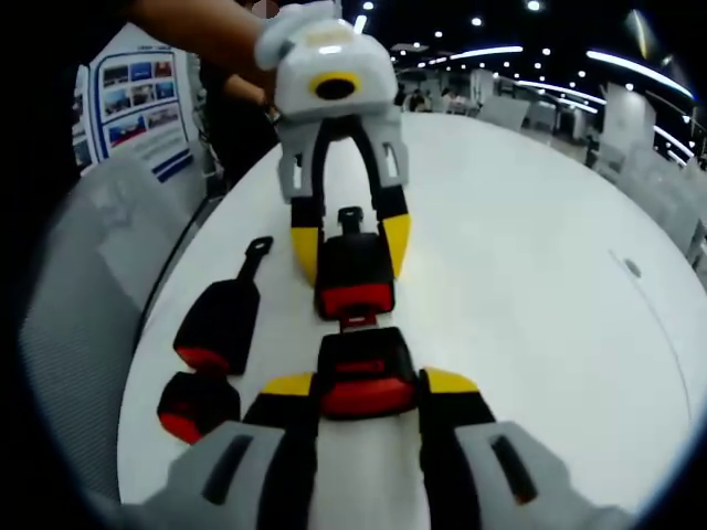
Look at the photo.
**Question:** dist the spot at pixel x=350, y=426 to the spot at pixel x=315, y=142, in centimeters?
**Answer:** about 17.9 cm

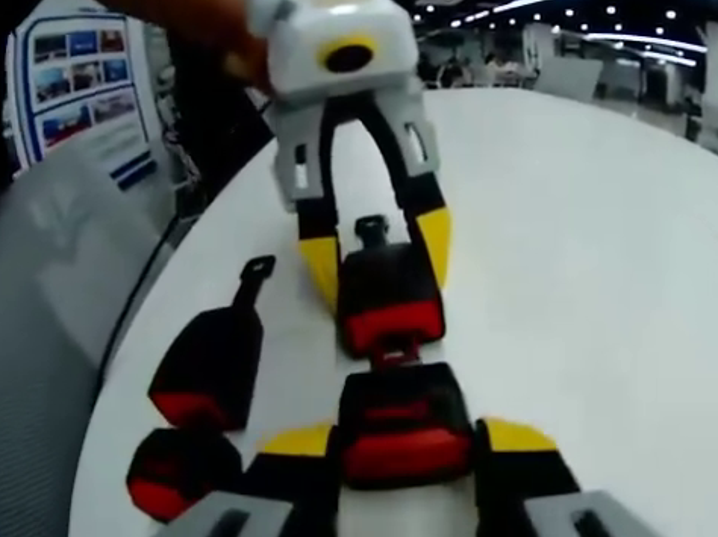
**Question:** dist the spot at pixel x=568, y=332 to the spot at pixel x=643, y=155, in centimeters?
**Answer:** about 52.3 cm

